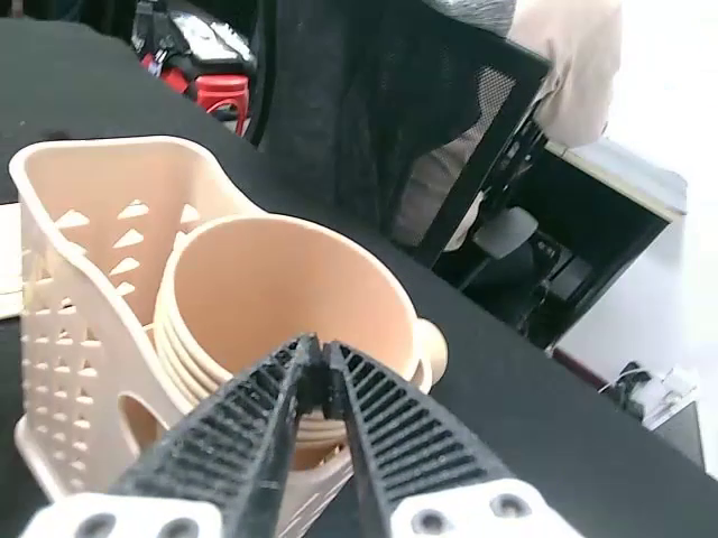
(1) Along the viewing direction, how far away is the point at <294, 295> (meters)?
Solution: 0.203 meters
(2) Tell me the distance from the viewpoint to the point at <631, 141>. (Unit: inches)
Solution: 59.5 inches
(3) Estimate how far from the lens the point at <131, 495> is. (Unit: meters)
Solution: 0.078 meters
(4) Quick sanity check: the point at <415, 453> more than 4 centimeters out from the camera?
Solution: yes
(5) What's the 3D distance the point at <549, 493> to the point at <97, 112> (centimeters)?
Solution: 54.0 centimeters
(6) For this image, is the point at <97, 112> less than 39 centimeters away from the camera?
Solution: no
